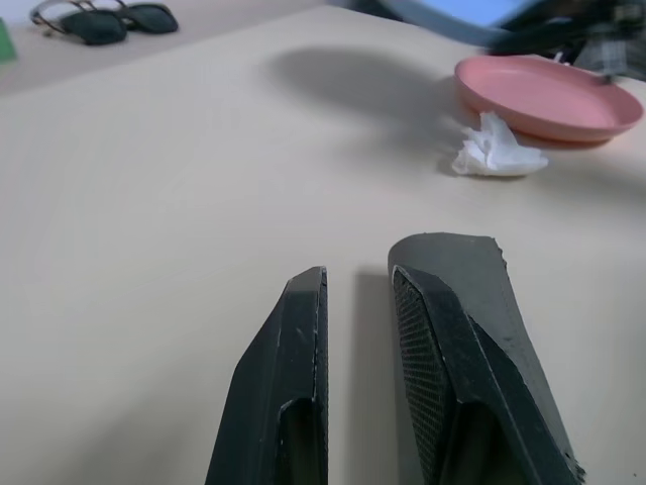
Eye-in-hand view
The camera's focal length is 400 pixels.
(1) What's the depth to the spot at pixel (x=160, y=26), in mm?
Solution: About 506 millimeters
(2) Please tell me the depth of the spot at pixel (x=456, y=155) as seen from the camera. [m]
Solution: About 0.332 meters
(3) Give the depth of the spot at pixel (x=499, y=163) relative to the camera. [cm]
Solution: About 30.2 centimeters
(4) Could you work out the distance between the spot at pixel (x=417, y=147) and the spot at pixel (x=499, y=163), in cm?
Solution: About 6.7 centimeters
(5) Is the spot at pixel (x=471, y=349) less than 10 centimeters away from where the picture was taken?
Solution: Yep
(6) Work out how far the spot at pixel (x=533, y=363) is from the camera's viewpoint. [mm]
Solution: About 141 millimeters
